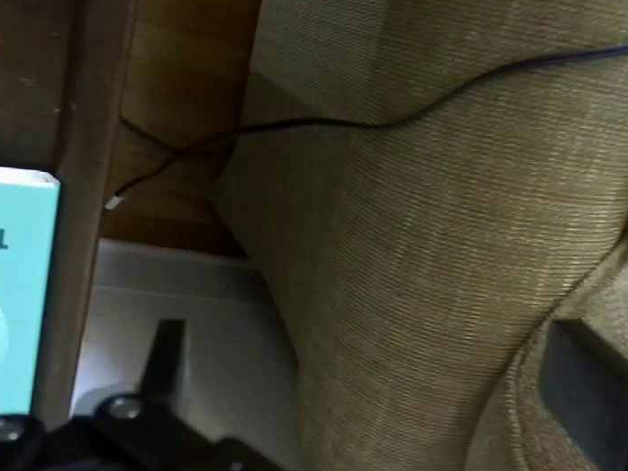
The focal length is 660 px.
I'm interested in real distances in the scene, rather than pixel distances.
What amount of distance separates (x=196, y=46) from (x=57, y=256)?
0.700 meters

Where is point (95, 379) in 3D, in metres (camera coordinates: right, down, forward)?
(-0.249, 0.164, 0.719)

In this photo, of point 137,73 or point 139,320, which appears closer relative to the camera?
point 139,320

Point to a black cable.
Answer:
(305, 124)

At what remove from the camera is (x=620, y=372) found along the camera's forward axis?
13.6 cm

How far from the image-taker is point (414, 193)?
48.9 cm

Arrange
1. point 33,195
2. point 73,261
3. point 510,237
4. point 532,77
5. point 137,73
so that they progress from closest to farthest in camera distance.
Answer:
point 33,195 → point 73,261 → point 532,77 → point 510,237 → point 137,73

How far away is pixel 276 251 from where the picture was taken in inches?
32.59

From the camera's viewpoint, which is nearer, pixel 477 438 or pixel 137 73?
pixel 477 438

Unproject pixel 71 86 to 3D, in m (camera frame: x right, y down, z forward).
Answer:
(-0.147, -0.090, 0.389)

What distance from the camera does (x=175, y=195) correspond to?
43.41 inches

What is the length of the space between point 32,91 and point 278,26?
547 millimetres

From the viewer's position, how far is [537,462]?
458 mm

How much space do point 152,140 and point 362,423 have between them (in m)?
0.682

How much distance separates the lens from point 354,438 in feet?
1.797

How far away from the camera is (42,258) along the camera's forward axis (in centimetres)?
40.1

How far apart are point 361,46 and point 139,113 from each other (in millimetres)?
482

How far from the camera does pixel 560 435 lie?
1.504ft
